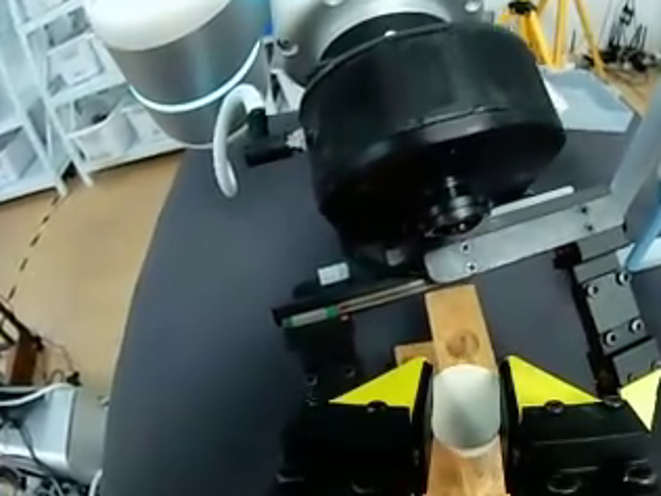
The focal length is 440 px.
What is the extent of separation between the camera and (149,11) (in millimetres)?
187

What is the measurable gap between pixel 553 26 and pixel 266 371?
235.0 cm

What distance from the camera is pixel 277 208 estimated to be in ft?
1.753

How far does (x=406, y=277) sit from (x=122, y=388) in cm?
38.7

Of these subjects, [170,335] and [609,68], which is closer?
[170,335]

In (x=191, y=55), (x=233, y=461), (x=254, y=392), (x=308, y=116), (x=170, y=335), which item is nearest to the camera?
(x=308, y=116)

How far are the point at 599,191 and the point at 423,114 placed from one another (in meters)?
0.090

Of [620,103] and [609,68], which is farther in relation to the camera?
[609,68]

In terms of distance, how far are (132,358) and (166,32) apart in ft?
1.146

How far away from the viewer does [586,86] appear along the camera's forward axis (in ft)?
1.728

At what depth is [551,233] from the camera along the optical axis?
0.444ft

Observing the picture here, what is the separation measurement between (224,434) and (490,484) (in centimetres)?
23.6

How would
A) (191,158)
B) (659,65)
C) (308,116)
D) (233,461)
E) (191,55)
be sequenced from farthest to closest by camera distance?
(659,65) > (191,158) > (233,461) > (191,55) > (308,116)

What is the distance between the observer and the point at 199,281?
0.484 meters

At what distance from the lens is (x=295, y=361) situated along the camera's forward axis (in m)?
0.389

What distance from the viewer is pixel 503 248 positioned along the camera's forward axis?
0.138m

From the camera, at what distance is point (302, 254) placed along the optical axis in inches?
18.63

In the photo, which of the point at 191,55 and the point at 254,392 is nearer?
the point at 191,55

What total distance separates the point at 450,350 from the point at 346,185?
0.641ft

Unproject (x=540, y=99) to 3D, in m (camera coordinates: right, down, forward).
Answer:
(0.048, -0.035, 0.090)

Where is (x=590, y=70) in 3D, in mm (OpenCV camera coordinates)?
(1387, -985, 1970)

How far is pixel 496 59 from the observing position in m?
0.088

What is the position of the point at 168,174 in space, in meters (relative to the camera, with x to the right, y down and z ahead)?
(-0.835, -0.335, 2.107)
